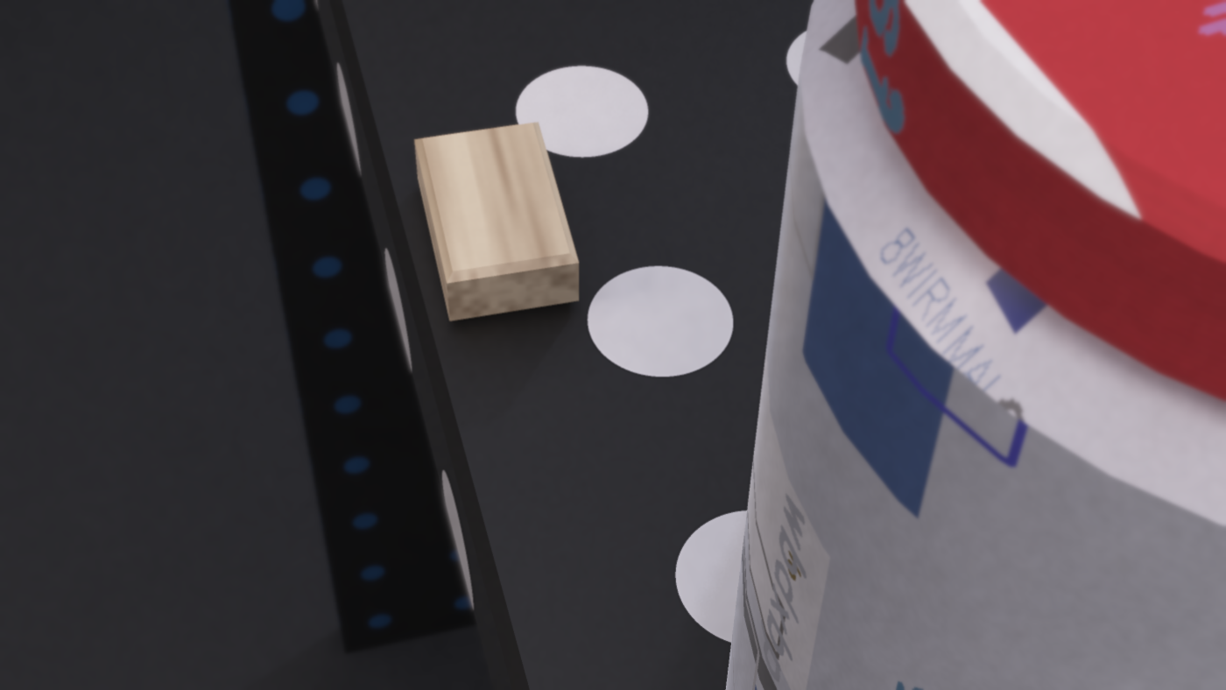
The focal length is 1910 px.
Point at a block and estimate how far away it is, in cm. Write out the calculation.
Location: (496, 221)
Endpoints: (431, 234), (562, 205)
Apparent span = sqrt((562 - 431)**2 + (234 - 205)**2) = 134 px
Actual span ~ 2.0 cm
Distance from the camera = focal length * actual span / apparent span = 1910 * 2.0 / 134 = 28.5 cm
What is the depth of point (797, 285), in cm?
15.1
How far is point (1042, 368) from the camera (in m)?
0.124
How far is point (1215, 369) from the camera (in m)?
0.116
